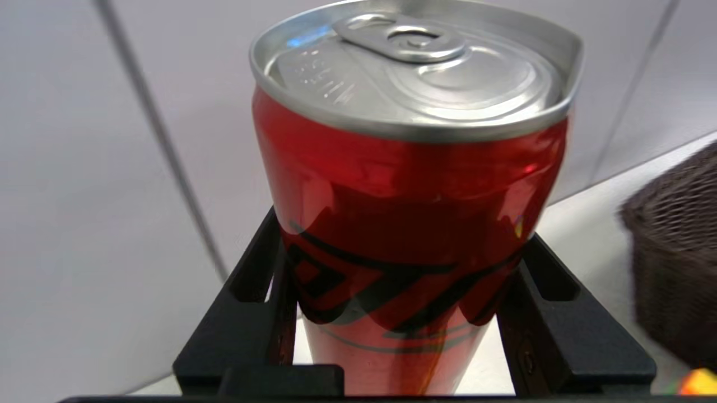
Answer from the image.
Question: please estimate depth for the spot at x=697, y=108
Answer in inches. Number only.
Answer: 18.4

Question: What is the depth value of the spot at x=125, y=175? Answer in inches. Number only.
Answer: 8.1

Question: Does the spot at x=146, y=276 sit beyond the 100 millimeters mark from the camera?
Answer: yes

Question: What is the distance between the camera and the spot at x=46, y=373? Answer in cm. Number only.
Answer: 25.2

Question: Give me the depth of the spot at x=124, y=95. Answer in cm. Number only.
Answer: 18.6

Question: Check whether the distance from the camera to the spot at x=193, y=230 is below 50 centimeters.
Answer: yes

